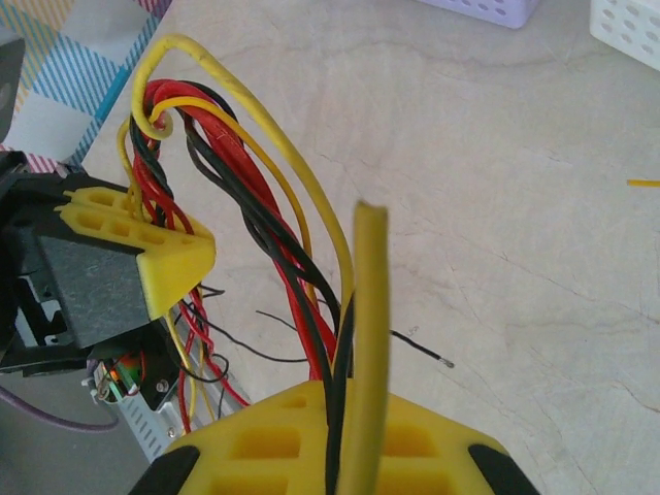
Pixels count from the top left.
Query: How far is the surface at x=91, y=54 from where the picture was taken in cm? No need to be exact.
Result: 56
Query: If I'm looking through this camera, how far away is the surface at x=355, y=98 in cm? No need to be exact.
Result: 38
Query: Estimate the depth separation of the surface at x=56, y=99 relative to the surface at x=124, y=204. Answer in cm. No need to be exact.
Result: 38
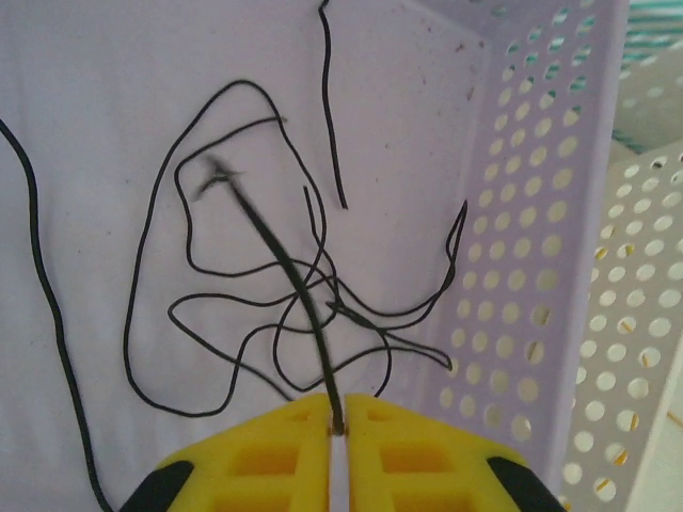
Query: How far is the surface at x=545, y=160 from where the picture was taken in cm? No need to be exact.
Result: 19
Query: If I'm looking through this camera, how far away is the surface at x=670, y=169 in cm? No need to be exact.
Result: 23
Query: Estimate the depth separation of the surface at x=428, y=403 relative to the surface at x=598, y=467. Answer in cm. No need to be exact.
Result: 4
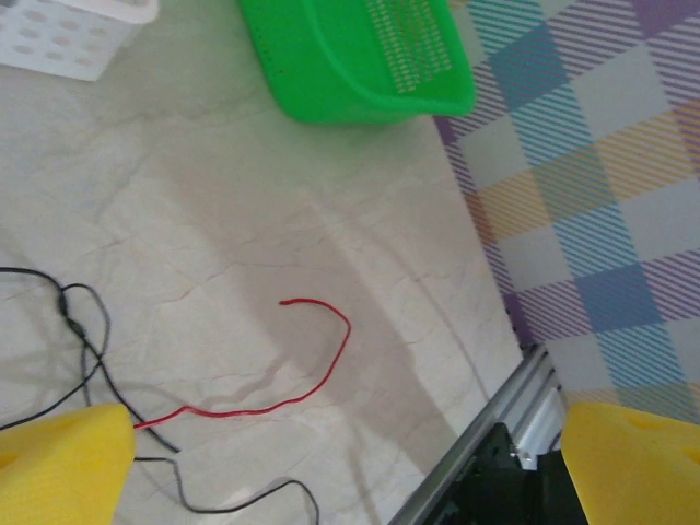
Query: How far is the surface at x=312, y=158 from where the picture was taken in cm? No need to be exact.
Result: 41
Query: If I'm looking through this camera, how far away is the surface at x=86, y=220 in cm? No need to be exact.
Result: 26
